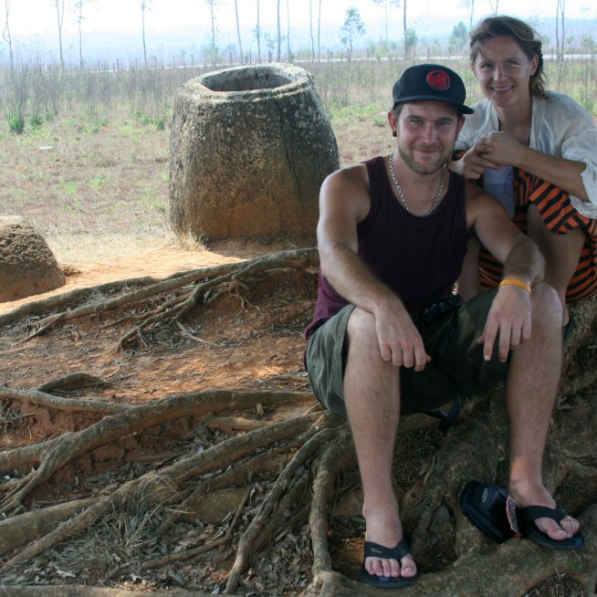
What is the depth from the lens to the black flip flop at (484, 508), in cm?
257.0
